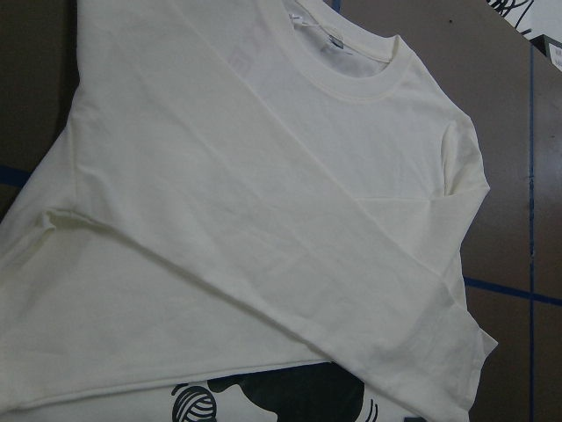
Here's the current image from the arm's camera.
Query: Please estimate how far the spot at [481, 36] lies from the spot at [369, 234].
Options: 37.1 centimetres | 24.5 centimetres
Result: 37.1 centimetres
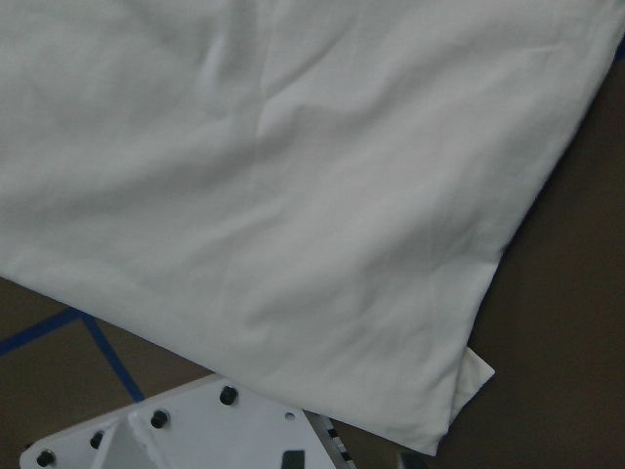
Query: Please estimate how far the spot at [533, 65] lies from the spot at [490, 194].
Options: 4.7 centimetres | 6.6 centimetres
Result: 6.6 centimetres
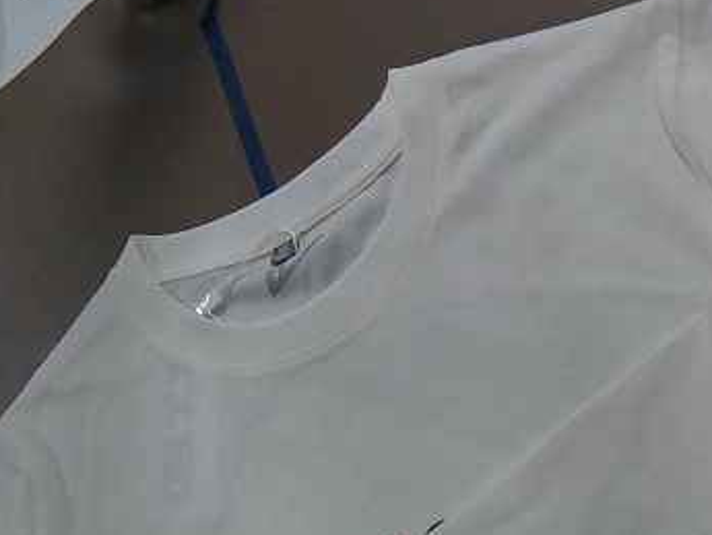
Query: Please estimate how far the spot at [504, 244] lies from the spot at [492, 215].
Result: 1.5 centimetres
